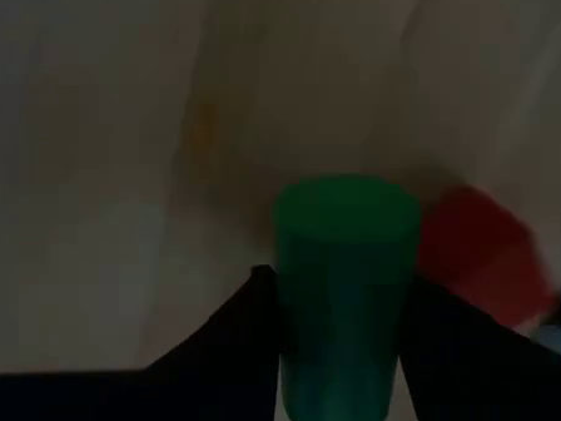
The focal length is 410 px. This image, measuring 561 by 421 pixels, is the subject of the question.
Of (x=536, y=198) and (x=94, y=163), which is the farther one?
(x=536, y=198)

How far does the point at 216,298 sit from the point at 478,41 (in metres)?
0.107

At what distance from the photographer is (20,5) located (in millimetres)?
87

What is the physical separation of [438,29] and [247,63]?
0.163 feet

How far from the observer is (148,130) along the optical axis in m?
0.104

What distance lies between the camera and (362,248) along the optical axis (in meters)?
0.073

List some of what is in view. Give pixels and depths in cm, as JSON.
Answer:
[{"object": "red block", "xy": [485, 256], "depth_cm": 10.4}, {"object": "green round block", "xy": [344, 285], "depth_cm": 7.6}]

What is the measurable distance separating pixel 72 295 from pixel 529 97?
0.482 feet

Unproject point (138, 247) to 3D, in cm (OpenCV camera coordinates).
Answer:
(-4.1, 1.1, 11.9)

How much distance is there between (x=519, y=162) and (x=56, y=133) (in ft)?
0.433

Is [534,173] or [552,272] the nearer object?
[534,173]

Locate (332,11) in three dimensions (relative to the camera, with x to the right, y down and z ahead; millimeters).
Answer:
(13, -47, 96)

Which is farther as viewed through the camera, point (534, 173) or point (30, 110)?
point (534, 173)

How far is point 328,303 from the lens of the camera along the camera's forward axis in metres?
0.079

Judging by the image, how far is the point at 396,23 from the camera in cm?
9.9

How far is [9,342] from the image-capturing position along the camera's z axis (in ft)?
0.419

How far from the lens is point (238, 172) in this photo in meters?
0.112

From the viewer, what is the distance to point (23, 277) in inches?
4.64
